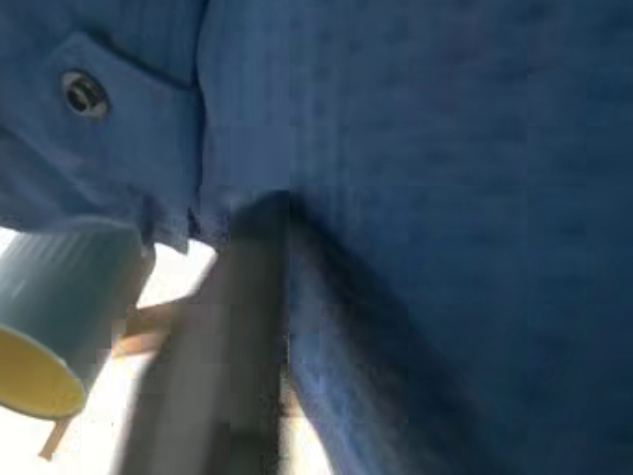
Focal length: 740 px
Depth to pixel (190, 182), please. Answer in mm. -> The depth is 149 mm.
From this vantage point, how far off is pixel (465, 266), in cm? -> The depth is 8 cm.
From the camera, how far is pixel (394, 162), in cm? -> About 8 cm.
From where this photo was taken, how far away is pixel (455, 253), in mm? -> Somewhere near 77 mm.
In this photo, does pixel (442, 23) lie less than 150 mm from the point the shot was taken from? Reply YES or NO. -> YES
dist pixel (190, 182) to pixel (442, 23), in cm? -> About 8 cm, straight-line.
